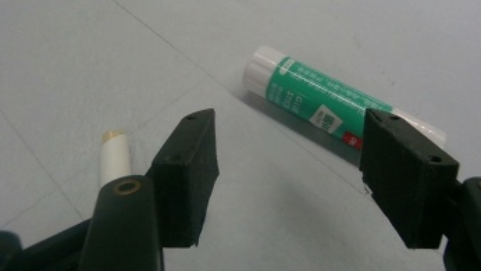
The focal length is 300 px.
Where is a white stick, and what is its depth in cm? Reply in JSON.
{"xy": [116, 157], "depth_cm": 13.2}
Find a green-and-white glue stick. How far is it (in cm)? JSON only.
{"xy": [316, 106], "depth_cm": 14.2}
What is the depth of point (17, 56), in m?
0.177
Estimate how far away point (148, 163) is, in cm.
14.5
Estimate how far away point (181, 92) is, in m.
0.168
